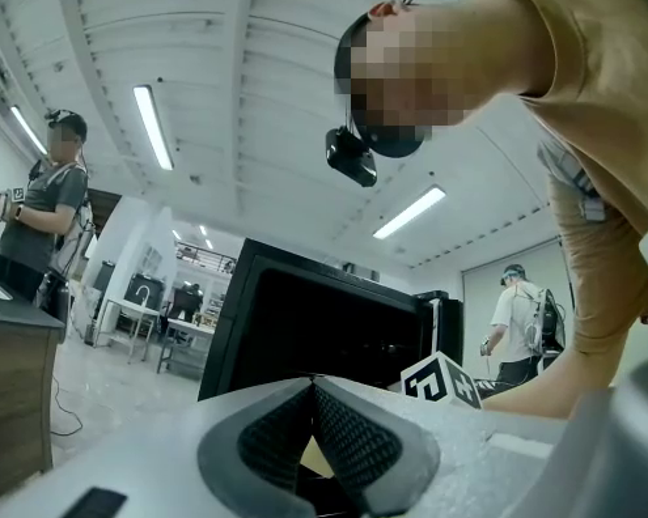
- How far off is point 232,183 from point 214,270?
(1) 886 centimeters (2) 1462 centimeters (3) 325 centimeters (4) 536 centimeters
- 3
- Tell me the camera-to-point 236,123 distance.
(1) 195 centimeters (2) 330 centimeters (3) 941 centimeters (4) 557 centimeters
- 1
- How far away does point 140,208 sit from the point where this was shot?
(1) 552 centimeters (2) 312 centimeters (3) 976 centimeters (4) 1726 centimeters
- 2
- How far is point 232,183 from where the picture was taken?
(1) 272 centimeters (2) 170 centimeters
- 1
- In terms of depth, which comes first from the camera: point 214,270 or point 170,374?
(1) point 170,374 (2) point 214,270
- 1
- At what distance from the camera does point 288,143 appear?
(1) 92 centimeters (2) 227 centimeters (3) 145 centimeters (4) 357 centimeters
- 2
